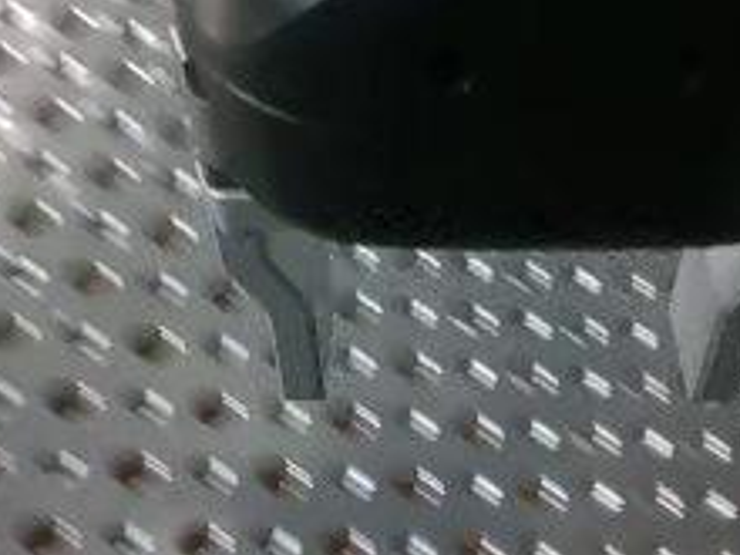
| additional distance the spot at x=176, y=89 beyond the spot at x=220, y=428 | 40 millimetres. |
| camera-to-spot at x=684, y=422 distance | 237 millimetres. |
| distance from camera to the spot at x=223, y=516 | 204 millimetres. |
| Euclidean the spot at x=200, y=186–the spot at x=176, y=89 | 28 millimetres. |
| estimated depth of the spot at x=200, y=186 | 241 millimetres. |
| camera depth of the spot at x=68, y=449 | 205 millimetres. |
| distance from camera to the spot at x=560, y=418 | 231 millimetres. |
